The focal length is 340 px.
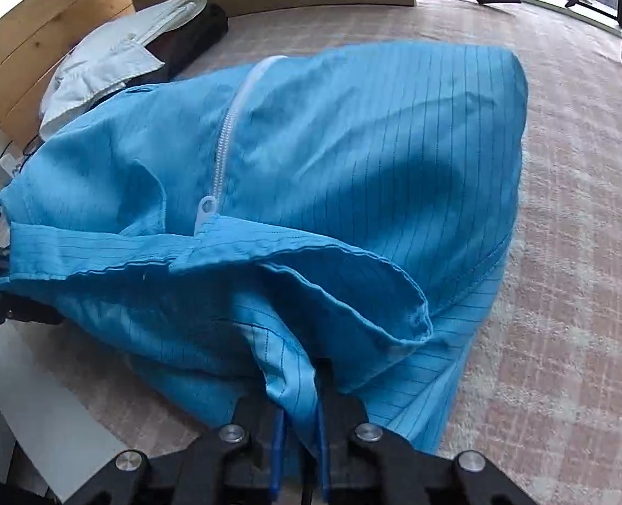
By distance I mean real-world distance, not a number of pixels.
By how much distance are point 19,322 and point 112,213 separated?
0.205 meters

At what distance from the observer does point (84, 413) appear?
0.540 feet

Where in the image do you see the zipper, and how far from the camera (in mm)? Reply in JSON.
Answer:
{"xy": [225, 133], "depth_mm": 128}

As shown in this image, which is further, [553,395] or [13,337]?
[13,337]

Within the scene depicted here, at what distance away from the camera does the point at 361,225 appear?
0.377 feet

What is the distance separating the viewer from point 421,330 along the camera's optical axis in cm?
10.5

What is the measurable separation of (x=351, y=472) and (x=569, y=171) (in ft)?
0.802

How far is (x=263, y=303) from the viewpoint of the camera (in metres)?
0.100

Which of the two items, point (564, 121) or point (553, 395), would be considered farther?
point (564, 121)

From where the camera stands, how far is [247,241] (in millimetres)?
99

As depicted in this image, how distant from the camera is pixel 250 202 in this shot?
0.122 metres

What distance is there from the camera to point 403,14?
356 millimetres

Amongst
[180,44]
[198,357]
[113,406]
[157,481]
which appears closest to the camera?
[157,481]

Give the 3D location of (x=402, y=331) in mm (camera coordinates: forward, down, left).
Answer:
(106, 25, -30)

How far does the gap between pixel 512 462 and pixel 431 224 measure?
0.360ft

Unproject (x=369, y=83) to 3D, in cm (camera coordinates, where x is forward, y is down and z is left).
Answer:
(12.3, -6.8, -2.4)

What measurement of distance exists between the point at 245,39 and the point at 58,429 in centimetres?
48.2

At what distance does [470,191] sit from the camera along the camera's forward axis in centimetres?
10.9
